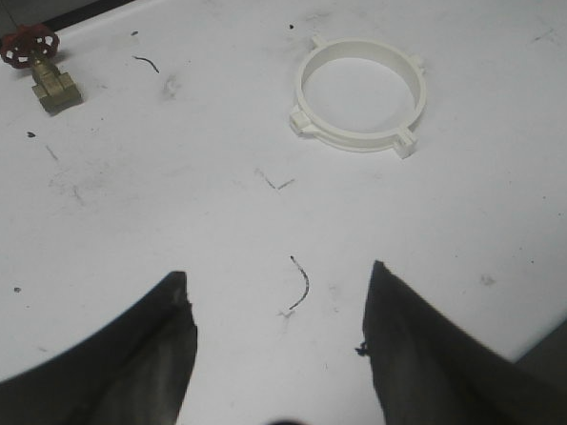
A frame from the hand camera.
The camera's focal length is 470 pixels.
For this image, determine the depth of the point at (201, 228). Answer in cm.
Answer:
Approximately 37.6 cm.
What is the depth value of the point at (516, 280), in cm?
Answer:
Approximately 35.5 cm.
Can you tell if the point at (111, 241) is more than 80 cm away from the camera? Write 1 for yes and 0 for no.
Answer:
0
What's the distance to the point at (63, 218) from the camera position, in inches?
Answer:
Approximately 14.9 in.
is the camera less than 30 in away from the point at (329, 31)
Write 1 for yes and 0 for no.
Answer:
1
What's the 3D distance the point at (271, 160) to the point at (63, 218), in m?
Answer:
Approximately 0.176 m.
